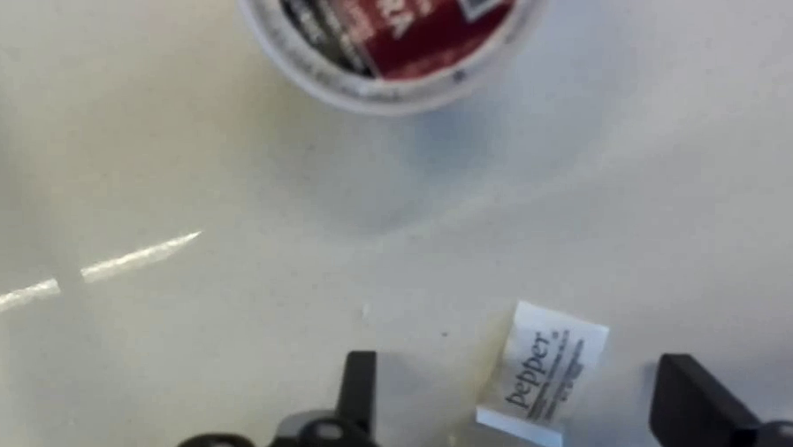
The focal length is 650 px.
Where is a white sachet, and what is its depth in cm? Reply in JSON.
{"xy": [545, 374], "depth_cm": 17.2}
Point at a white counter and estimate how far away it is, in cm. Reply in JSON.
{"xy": [134, 396], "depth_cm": 17.5}
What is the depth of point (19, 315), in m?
0.17
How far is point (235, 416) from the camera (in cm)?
17.7
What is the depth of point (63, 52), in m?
0.14
